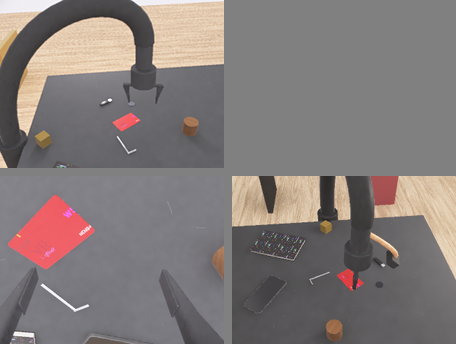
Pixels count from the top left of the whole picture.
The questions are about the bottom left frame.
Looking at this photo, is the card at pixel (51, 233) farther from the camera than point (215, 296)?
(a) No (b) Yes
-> (a) No
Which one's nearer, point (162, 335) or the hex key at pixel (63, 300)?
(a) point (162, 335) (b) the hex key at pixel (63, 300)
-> (b) the hex key at pixel (63, 300)
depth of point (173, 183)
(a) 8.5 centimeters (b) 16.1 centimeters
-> (b) 16.1 centimeters
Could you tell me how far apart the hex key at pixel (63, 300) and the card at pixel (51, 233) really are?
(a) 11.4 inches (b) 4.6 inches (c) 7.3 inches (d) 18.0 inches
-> (b) 4.6 inches
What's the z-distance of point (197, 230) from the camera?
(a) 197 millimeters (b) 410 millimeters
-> (a) 197 millimeters
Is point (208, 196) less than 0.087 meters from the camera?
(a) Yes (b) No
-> (b) No
